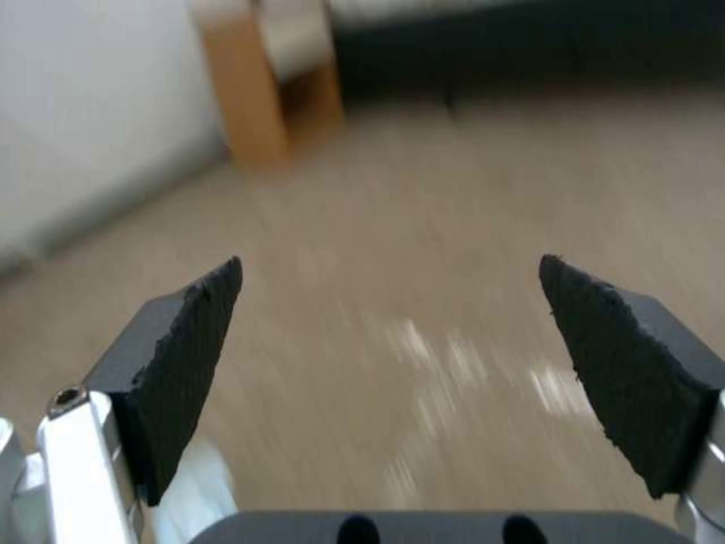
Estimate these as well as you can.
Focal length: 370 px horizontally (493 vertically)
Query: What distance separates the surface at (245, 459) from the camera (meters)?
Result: 0.501
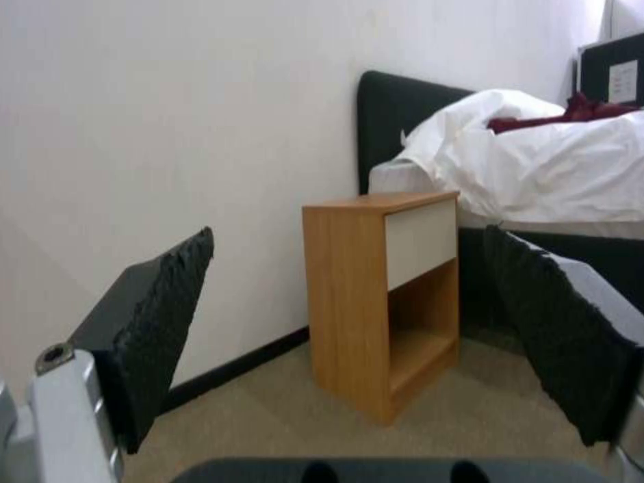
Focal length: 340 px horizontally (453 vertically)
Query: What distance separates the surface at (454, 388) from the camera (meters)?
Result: 1.008
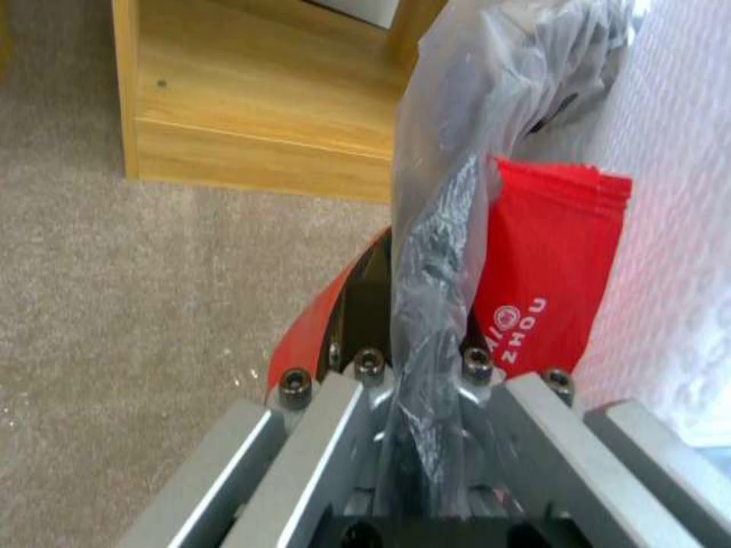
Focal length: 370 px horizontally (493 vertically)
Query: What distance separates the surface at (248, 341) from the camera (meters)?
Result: 0.536
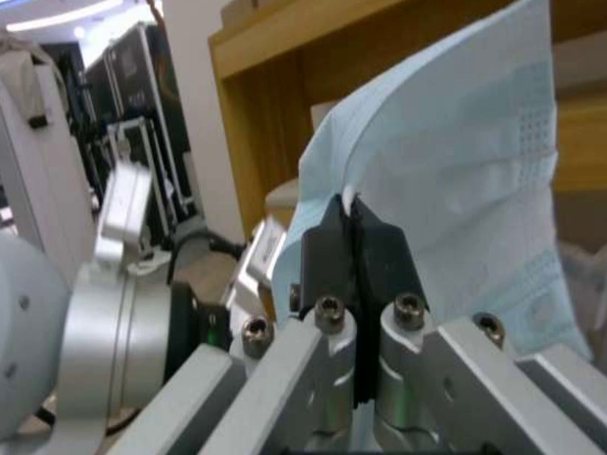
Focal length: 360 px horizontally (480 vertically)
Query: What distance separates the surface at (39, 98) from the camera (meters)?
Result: 2.076
